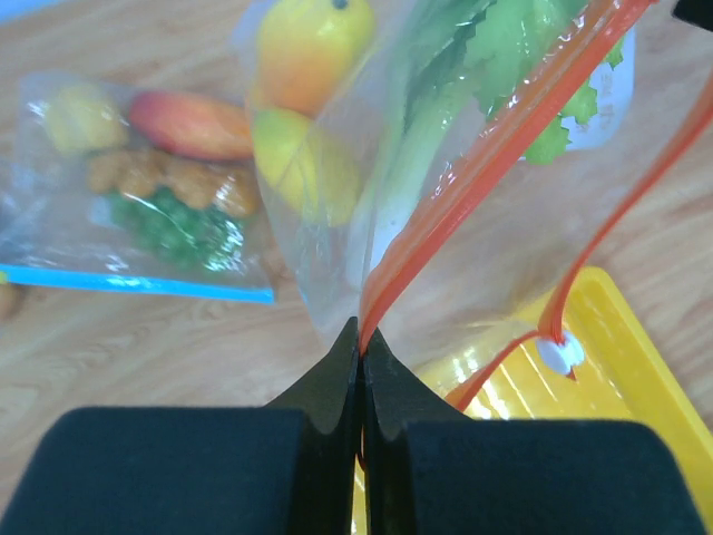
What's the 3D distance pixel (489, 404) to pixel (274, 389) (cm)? 19.4 cm
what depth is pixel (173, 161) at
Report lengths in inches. 14.1 in
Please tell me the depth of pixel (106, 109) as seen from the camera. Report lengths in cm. 34.1 cm
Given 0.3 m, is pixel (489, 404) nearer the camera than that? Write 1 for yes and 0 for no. 0
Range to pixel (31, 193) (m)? 0.336 m
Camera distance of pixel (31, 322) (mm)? 373 mm
